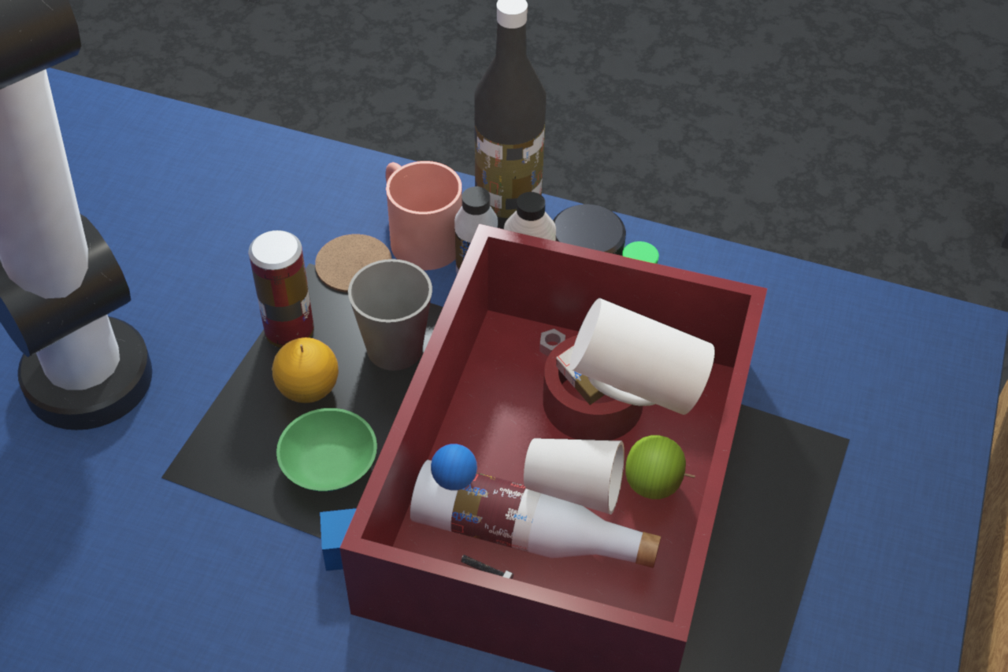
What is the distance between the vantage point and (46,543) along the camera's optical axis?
49.91 inches

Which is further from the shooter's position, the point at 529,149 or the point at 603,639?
the point at 529,149

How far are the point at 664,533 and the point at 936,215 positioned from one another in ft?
5.548

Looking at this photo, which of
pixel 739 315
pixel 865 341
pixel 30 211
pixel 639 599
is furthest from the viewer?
pixel 865 341

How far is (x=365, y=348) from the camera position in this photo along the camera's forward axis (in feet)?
4.664

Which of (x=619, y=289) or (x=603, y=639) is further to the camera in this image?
(x=619, y=289)

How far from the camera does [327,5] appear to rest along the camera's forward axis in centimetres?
315.6

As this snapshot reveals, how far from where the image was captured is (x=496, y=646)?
1186 millimetres

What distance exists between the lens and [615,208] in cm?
274.0

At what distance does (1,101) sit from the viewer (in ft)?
3.261

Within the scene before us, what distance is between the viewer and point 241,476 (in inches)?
51.86

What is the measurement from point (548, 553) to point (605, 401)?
209 mm

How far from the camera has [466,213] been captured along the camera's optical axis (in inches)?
55.58

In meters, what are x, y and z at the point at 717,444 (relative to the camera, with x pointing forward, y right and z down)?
(1.204, 0.193, 0.098)

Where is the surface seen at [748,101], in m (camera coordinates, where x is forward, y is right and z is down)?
(2.957, 0.543, -0.522)

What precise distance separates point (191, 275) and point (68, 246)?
308 mm

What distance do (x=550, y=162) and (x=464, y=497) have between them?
1.677m
